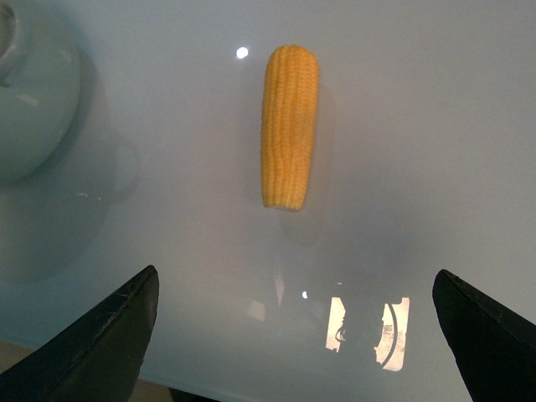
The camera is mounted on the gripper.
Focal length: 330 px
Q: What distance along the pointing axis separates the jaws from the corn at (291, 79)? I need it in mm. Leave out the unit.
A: 214
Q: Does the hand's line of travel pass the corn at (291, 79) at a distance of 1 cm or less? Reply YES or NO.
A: NO
